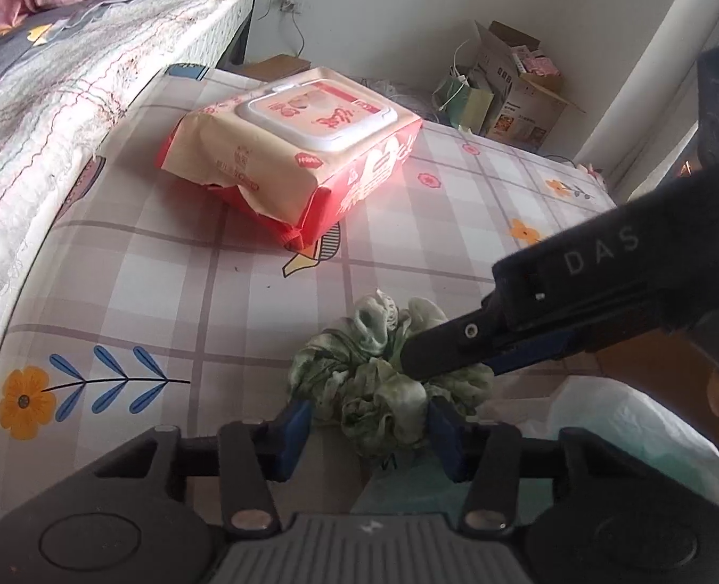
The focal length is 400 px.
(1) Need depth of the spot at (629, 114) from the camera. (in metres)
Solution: 1.197 metres
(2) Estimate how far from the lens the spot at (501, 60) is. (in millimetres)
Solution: 1387 millimetres
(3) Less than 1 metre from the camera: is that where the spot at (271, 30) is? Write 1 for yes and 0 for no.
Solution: 0
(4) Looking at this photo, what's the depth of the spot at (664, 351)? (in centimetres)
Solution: 19.9 centimetres
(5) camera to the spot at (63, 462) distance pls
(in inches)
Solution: 4.9 inches
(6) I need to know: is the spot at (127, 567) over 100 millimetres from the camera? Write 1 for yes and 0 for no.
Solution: 0
